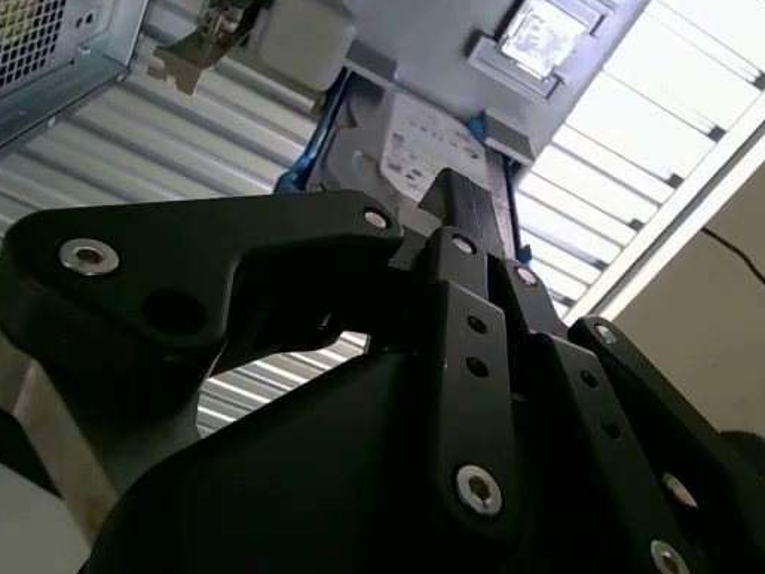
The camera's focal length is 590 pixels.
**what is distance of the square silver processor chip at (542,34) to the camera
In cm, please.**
32.3

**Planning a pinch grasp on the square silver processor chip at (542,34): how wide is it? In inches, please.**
1.5

